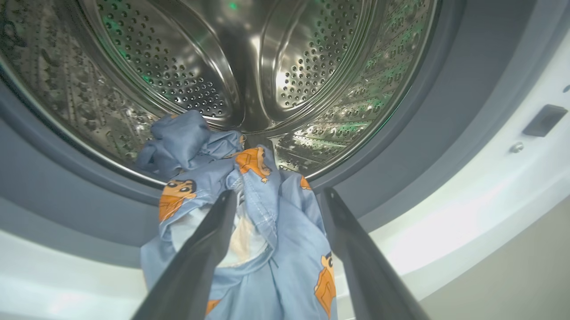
Query: Compared with the point at (213, 184), is the point at (154, 17) closer to the camera? Yes or no?
Result: no
Query: Camera-to-point at (236, 263) range? Answer in centimetres. Reply in plain English.
Result: Roughly 15.6 centimetres from the viewpoint.
Query: Which is further into the scene, the point at (388, 198) or the point at (358, 113)? Reply in plain English.
Result: My answer is the point at (358, 113).
Query: Could you estimate how far the point at (479, 140) is from the camera? Answer in centimetres. Reply in plain English.
Result: I'd estimate 13.3 centimetres.
Query: Estimate the true distance between the point at (236, 263) and the point at (358, 113). Answer in centimetres. Reply in plain English.
Result: ~34.7 centimetres
Query: Depth estimate for the point at (262, 22), please. Answer in centimetres. Reply in plain English.
Result: Roughly 37.8 centimetres from the viewpoint.
